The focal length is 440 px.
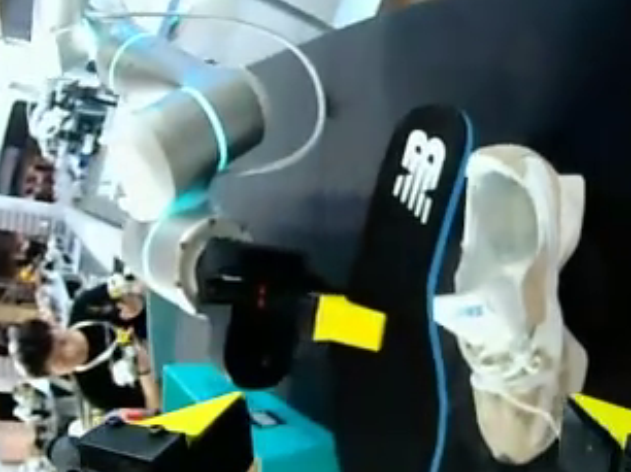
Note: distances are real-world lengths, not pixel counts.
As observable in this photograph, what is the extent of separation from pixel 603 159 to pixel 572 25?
0.165 m

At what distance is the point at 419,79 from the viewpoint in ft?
1.794

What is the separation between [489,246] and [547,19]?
0.918 ft

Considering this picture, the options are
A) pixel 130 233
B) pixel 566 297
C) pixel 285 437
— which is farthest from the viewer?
pixel 285 437

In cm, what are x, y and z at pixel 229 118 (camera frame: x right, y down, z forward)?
(-9.2, -12.0, 43.7)

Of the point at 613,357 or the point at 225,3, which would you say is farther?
the point at 225,3

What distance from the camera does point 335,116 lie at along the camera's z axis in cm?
68.2

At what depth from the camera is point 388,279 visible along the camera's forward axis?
0.252 metres

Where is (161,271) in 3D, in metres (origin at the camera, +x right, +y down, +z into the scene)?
(-0.148, 0.033, 0.400)

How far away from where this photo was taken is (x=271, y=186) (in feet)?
2.628

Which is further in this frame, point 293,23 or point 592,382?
point 293,23

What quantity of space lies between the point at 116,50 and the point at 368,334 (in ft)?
1.630

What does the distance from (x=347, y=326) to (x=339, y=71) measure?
1.795 feet

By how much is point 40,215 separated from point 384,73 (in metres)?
5.858

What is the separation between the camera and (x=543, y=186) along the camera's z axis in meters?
0.315

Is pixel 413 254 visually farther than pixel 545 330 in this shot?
No

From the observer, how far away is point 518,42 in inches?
16.95

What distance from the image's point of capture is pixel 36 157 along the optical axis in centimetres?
458.4

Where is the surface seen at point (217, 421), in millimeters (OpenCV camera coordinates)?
(-25, 43, 95)

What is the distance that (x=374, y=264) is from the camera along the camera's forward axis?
0.263 m

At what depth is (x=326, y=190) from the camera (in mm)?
668

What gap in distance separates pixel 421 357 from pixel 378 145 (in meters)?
0.416

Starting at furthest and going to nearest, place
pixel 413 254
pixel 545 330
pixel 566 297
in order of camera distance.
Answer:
pixel 566 297, pixel 545 330, pixel 413 254
